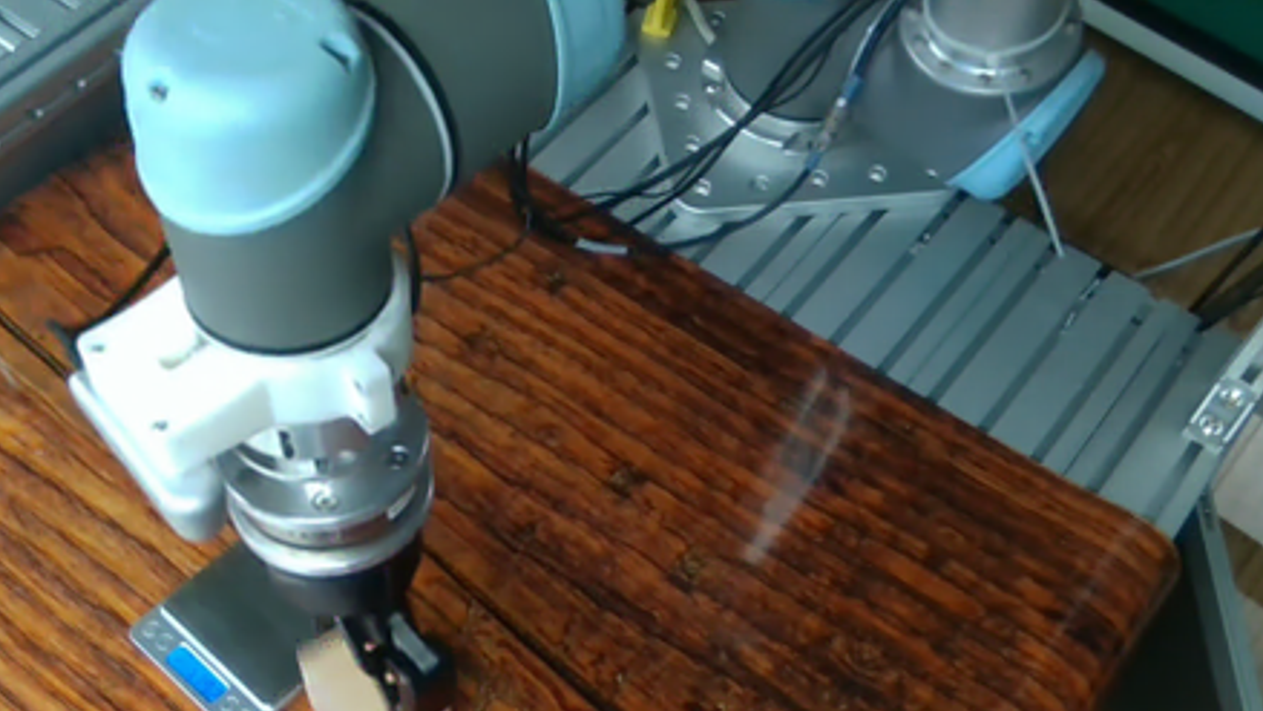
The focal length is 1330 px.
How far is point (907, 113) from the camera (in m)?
0.900
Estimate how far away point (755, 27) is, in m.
0.948
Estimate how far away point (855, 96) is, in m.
0.924
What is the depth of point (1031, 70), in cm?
82.9
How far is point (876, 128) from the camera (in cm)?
93.6
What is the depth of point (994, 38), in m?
0.803
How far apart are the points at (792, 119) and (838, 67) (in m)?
0.076
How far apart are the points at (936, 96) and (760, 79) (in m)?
0.155
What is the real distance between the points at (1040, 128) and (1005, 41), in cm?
7.5
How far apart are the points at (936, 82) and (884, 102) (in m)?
0.061
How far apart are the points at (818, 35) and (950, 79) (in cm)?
11.5
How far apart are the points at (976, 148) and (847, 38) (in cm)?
11.7
